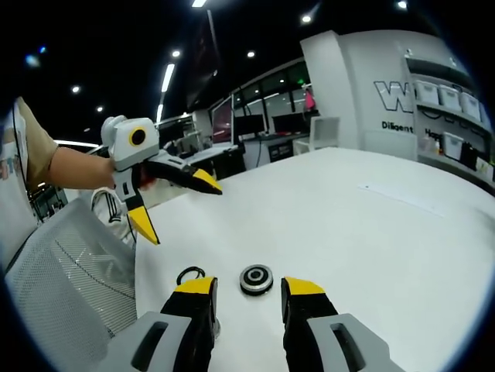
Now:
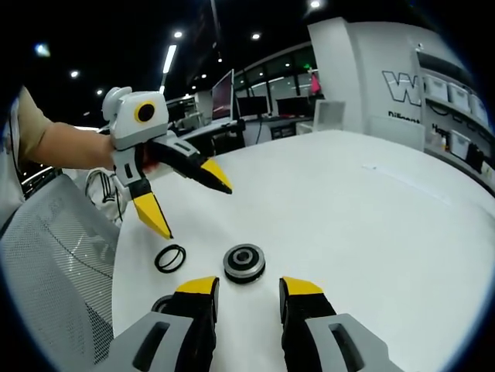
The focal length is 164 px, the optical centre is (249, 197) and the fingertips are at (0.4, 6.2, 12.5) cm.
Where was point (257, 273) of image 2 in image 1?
[266, 287]
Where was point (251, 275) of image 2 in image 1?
[262, 289]
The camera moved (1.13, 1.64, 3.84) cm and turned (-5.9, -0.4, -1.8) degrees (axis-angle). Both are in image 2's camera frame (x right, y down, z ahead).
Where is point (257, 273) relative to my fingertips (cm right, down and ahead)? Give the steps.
In image 1: (266, 287)
Lens distortion: too large to triangulate
Depth by eye ≈ 14.2 cm
Right of the camera ≈ 0.7 cm
Down from the camera ≈ 7.1 cm
Offset = (right, down, depth) - fingertips = (0.7, 7.1, 14.2) - (0.4, 6.2, 12.5) = (0.3, 0.9, 1.7) cm
Between the fingers? no
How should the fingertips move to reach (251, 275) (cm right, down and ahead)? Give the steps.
In image 1: (262, 289)
Lens distortion: too large to triangulate
Depth by eye ≈ 14.0 cm
Right of the camera ≈ 0.2 cm
Down from the camera ≈ 7.3 cm
Offset = (right, down, depth) - fingertips = (0.2, 7.3, 14.0) - (0.4, 6.2, 12.5) = (-0.2, 1.1, 1.5) cm
Between the fingers? maybe
